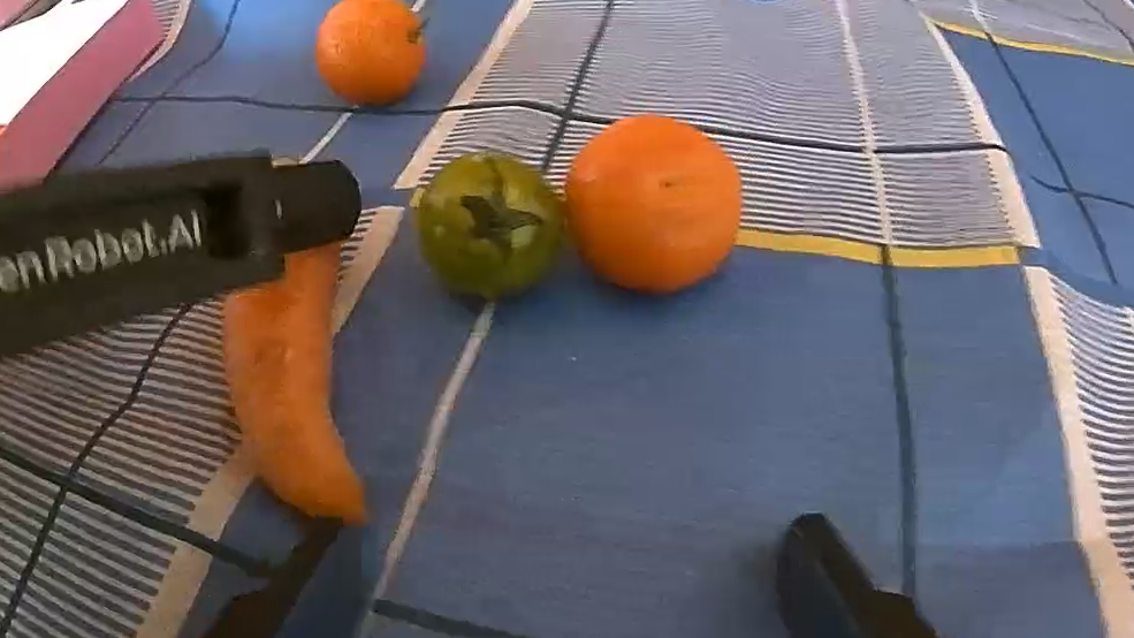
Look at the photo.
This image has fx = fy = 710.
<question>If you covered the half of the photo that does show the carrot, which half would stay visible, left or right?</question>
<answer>right</answer>
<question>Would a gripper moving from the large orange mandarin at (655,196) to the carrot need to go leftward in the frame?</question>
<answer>yes</answer>
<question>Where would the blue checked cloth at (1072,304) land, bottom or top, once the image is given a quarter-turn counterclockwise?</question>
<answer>top</answer>
